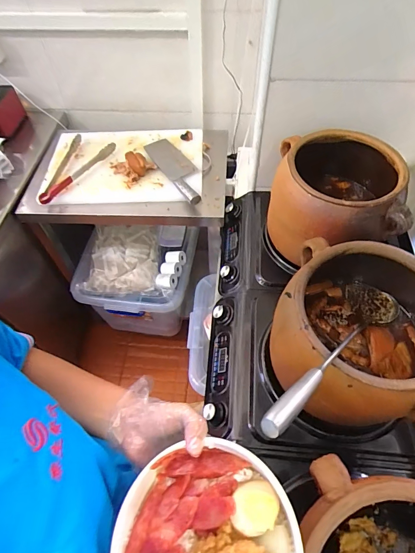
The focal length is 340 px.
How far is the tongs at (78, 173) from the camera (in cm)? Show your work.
Endpoints: (40, 202), (115, 145)
Physical size ≈ 28.1 cm
Size in the image = √((115 − 40)² + (202 − 145)²) = 94 px
Distance from the camera = focal length × physical size / size in the image = 340 × 28.1 / 94 = 101.6 cm
